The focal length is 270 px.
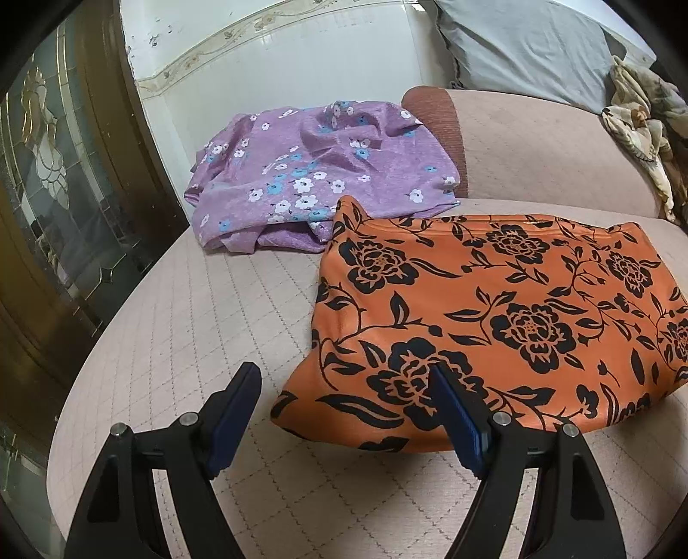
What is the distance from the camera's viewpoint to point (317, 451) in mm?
158

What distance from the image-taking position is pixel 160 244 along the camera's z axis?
0.781 m

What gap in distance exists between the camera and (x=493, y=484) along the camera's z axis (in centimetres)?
4.5

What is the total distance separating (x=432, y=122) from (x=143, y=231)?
91.6 cm

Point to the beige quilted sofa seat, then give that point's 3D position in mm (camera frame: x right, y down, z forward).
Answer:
[207, 327], at (-157, 37, 276)

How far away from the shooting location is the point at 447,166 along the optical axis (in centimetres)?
39.3

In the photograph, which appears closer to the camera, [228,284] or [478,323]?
[478,323]

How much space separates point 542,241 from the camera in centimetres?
24.4

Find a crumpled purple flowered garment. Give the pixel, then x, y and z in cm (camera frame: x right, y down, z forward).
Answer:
[318, 172], at (-3.4, -17.0, 33.8)

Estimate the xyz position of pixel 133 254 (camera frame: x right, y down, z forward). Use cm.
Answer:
(-70.2, -13.7, 67.1)

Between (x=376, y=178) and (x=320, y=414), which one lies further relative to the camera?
(x=376, y=178)

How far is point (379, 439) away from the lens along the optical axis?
0.127 m

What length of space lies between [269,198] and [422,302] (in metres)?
0.241

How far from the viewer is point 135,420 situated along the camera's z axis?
18.7 centimetres

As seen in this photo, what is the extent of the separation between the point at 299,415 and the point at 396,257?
6.59 inches

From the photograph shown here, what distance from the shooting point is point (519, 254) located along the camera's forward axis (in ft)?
0.775

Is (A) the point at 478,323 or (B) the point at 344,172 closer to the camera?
(A) the point at 478,323

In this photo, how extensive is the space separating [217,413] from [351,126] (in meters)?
0.484

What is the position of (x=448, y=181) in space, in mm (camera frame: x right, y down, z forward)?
(173, -187, 383)
